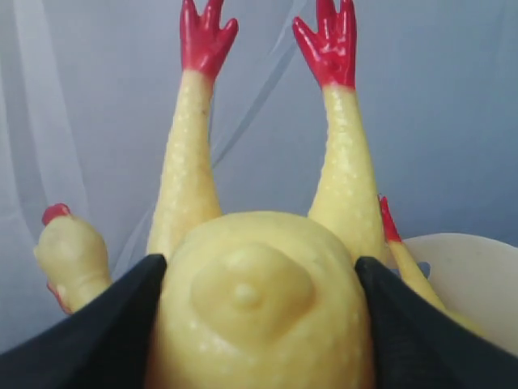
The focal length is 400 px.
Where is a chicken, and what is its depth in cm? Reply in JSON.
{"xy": [70, 253], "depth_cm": 24.7}
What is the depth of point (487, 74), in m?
0.529
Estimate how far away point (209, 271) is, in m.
0.096
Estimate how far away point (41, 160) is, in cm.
35.9
